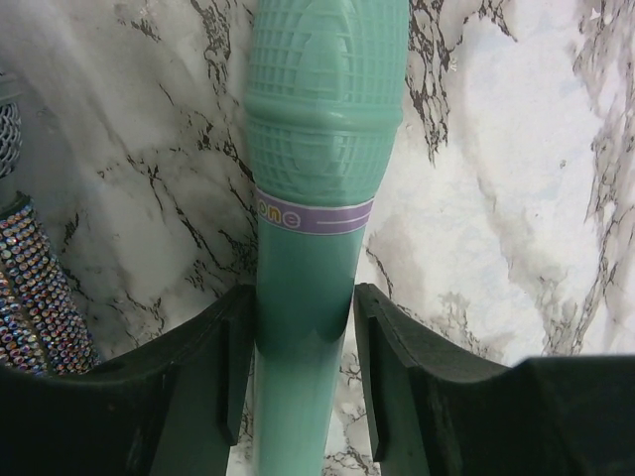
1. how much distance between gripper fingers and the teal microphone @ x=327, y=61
~3.4 inches
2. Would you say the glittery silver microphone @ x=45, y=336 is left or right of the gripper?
left
